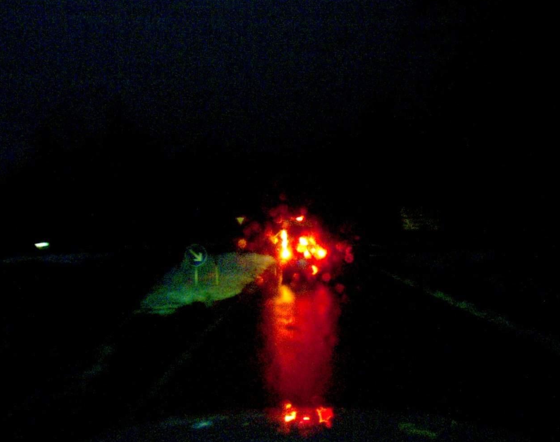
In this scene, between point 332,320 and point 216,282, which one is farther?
point 216,282

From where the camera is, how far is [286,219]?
28.4 m

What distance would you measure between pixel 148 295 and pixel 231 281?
2.75 meters

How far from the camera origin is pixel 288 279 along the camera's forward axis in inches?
623

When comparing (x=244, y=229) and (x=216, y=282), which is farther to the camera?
(x=244, y=229)

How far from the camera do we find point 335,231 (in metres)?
69.9

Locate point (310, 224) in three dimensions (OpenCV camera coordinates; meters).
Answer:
(2.00, 0.21, 28.38)

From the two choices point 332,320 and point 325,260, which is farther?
point 325,260

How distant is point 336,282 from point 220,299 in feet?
17.8

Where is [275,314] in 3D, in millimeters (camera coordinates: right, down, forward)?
(-90, 1870, 8732)

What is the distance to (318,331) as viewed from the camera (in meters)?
7.11

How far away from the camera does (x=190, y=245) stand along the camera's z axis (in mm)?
12001

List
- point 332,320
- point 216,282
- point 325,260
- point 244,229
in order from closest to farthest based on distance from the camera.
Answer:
1. point 332,320
2. point 216,282
3. point 325,260
4. point 244,229

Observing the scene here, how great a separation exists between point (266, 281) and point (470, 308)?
8.00 metres

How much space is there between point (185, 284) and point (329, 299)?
4.10 metres

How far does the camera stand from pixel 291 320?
8120 millimetres

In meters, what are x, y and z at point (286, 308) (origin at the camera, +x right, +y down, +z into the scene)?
(0.15, 1.94, 9.69)

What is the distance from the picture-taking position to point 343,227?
70.2 m

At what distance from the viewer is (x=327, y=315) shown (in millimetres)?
8587

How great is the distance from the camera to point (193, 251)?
39.4ft

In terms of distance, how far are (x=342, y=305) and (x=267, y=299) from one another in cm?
191

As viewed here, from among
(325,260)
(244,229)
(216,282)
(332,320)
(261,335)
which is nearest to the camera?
(261,335)

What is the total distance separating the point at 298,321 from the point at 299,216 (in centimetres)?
2046
